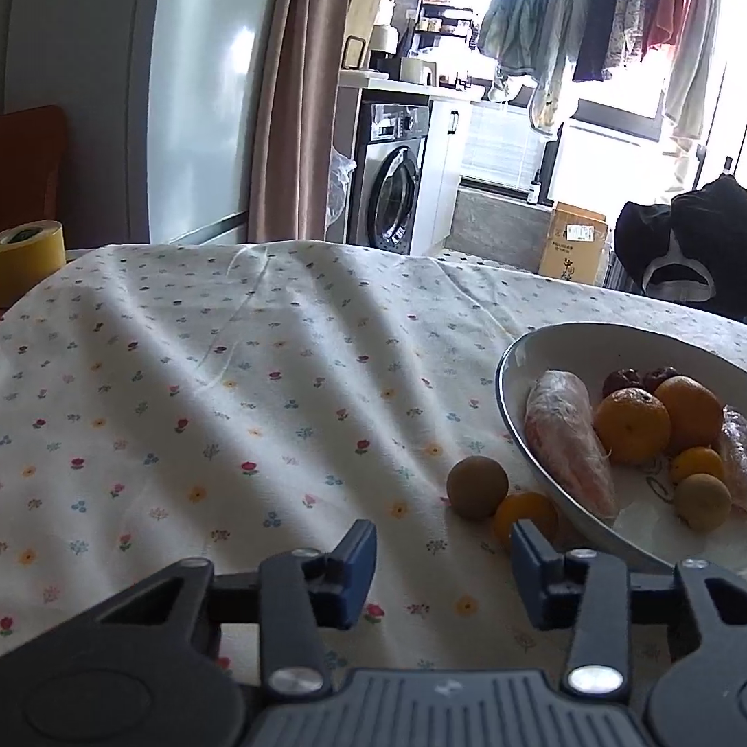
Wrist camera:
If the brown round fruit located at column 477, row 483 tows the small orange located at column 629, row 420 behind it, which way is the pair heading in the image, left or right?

left

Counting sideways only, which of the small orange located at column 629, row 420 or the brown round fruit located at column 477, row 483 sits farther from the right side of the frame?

the brown round fruit

